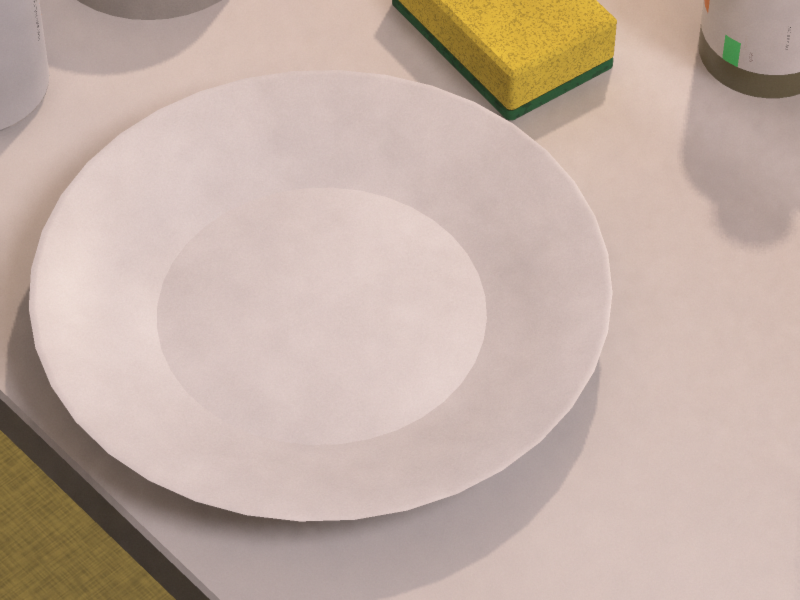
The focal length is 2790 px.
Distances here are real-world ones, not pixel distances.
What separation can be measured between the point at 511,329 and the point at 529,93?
0.13 meters

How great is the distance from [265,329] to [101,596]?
3.485 feet

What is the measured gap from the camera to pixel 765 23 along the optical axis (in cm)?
119.4

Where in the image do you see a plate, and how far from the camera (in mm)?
(320, 295), 1152 mm

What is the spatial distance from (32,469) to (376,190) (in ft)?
3.63

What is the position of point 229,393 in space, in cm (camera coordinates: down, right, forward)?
(3.8, -6.9, 112.0)

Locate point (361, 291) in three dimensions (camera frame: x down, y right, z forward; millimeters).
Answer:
(-4, -16, 1154)

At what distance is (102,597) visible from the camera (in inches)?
85.23

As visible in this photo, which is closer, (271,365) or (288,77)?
(271,365)

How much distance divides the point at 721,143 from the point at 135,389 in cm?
28.4

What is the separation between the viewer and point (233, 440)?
110.2 centimetres

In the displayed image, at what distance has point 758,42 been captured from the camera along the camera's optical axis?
1.20 m

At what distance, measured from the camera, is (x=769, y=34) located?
3.932ft

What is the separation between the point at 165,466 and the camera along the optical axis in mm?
1077

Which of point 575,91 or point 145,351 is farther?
point 575,91

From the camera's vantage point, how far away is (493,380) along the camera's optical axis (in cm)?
112.0

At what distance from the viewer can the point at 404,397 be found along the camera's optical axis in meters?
1.12

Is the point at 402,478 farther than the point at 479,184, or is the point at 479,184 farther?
the point at 479,184
